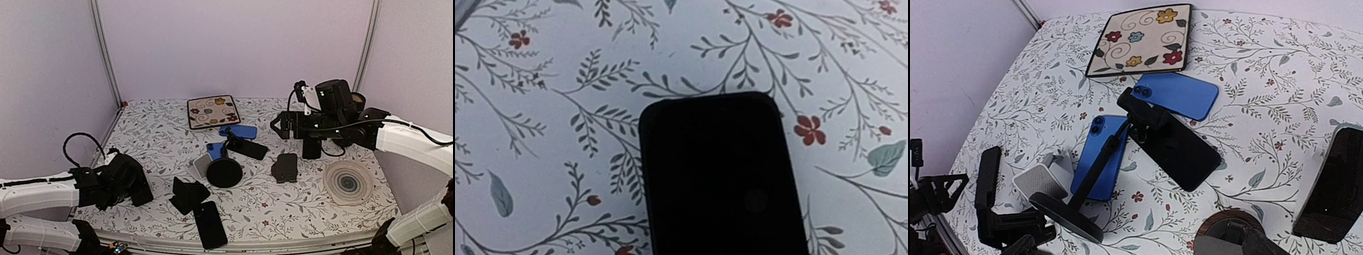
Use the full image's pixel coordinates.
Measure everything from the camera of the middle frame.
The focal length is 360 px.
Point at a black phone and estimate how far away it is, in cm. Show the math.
Pixel: (730, 239)
Edges: (653, 254), (804, 230)
Apparent size = √((804 − 653)² + (254 − 230)²) = 153 px
Actual size ≈ 7.1 cm
Depth = focal length × actual size / apparent size = 360 × 7.1 / 153 = 16.7 cm
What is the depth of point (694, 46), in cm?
20.3
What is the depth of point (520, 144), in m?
0.169
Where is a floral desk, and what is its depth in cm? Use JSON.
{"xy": [833, 25], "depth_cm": 22.3}
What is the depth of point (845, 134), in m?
0.195
